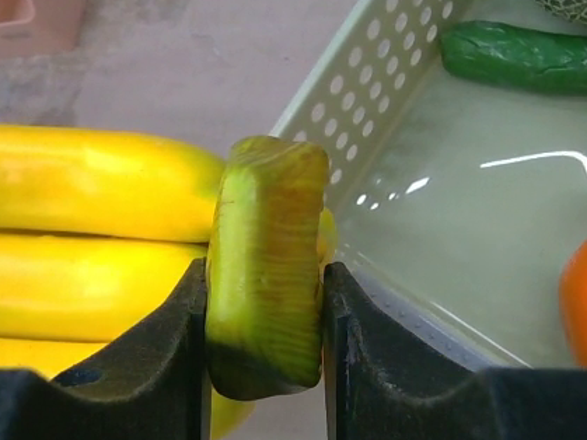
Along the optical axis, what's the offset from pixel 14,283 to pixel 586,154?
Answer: 9.5 cm
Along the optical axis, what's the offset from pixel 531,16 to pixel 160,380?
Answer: -20.6 cm
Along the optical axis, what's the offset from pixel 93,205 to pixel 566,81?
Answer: 8.8 cm
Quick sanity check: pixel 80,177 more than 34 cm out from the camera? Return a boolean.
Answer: false
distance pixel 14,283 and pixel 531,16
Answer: 26.9 cm
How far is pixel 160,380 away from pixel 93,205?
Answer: 10.2 cm
